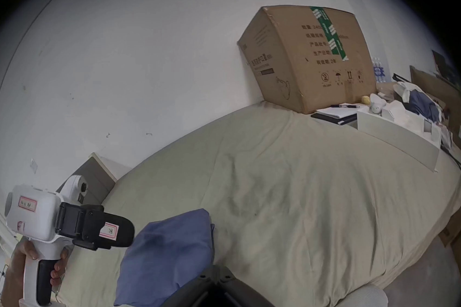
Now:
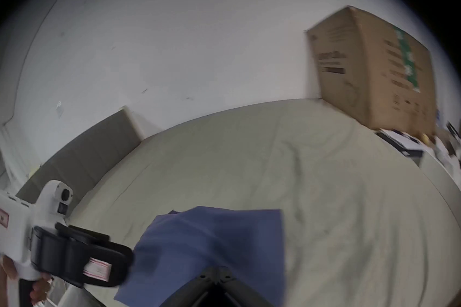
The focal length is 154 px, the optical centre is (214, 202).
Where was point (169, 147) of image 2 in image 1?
[138, 183]
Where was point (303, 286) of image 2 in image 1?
[240, 260]
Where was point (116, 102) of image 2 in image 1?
[83, 150]
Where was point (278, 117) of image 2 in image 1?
[223, 132]
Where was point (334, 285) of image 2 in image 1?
[266, 253]
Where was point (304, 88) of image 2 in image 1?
[248, 96]
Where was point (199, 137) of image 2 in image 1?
[161, 168]
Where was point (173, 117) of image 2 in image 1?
[139, 153]
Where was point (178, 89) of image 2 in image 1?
[137, 127]
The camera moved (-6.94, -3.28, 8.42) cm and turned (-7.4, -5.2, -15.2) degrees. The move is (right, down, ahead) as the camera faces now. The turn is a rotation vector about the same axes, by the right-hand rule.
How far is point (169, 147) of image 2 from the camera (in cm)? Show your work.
In image 1: (138, 183)
Lens distortion: too large to triangulate
Estimated depth ≈ 70.5 cm
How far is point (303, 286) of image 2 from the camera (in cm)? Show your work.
In image 1: (240, 260)
Lens distortion: too large to triangulate
Estimated depth ≈ 15.3 cm
